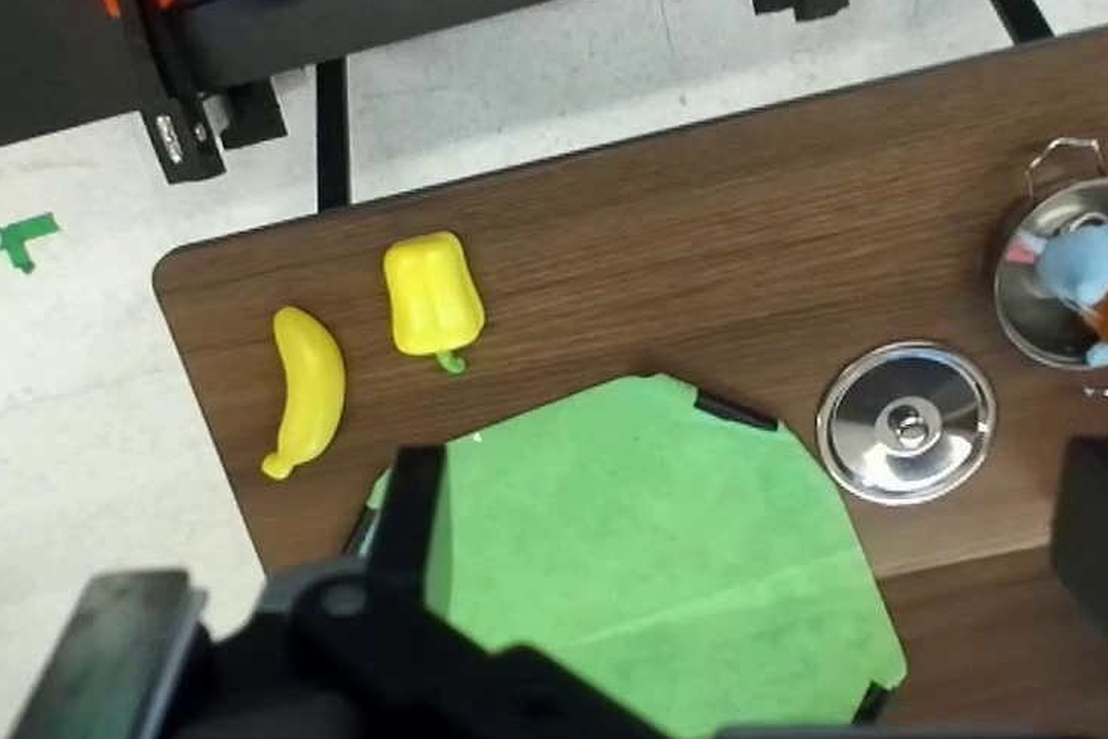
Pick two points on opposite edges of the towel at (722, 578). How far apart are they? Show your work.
Physical span ≈ 29.3 cm
Opposite edges: (448, 447), (905, 666)
Span in pixels = √((905 − 448)² + (666 − 447)²) = 507 px
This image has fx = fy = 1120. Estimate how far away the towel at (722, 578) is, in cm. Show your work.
Depth = focal length × physical span / span in pixels = 1120 × 29.3 / 507 = 64.7 cm
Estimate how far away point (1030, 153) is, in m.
0.56
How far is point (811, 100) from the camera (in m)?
0.55
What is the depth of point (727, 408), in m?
0.59
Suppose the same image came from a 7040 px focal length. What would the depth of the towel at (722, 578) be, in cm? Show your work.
Depth = focal length × physical span / span in pixels = 7040 × 29.3 / 507 = 406.8 cm
